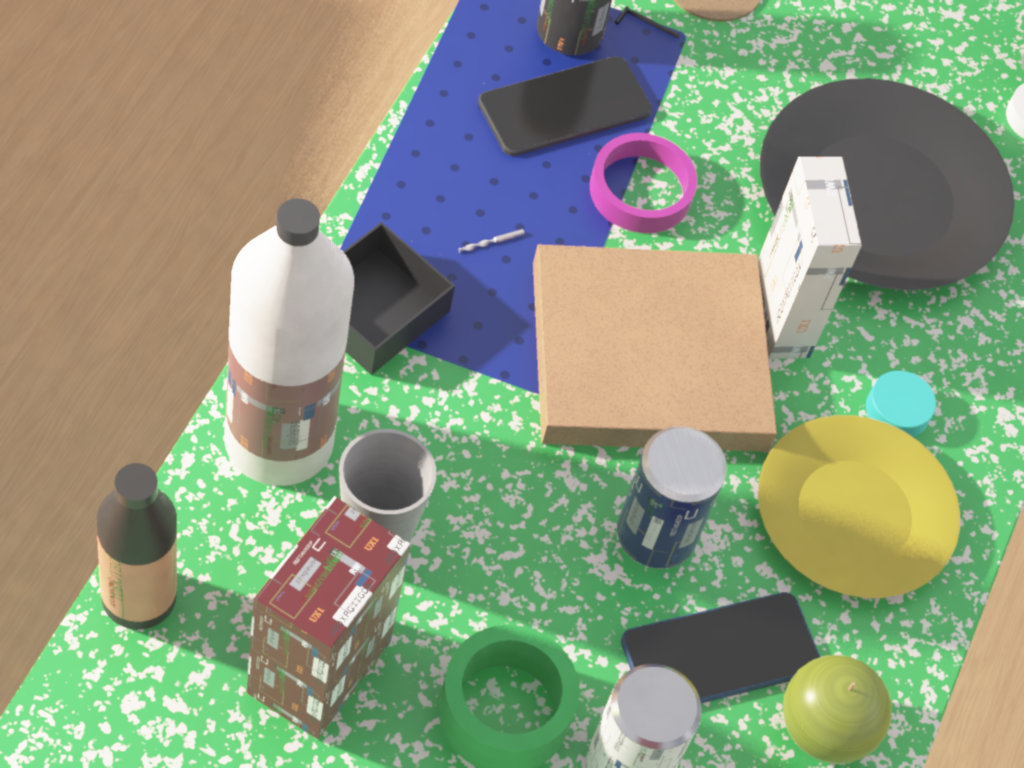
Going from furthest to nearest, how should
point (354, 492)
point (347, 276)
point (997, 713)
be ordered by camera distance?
point (997, 713), point (354, 492), point (347, 276)

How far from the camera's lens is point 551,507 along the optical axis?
1833 mm

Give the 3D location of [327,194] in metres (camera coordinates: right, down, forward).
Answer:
(-0.239, -0.245, 2.935)

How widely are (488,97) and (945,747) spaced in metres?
1.055

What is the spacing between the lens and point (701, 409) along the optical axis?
1863mm

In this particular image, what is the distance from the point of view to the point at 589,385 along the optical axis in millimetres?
1861

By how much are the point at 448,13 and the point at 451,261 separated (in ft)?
4.077

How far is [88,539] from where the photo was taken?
8.652ft

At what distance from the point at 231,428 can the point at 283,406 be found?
89 mm

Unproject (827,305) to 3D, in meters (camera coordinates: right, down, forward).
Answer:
(0.260, -0.065, 1.869)

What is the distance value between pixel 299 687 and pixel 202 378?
1.166m

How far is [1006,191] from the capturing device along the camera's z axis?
2.034 m

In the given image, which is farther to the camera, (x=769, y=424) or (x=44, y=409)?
(x=44, y=409)

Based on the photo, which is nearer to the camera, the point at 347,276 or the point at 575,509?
the point at 347,276

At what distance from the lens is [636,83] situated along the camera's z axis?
81.17 inches

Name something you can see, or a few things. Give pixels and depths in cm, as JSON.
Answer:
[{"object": "hex key", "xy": [646, 20], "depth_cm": 210.9}, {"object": "plate", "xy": [900, 178], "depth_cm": 205.1}]

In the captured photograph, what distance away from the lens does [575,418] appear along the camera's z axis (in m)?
1.843

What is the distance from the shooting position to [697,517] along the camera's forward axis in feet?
5.725
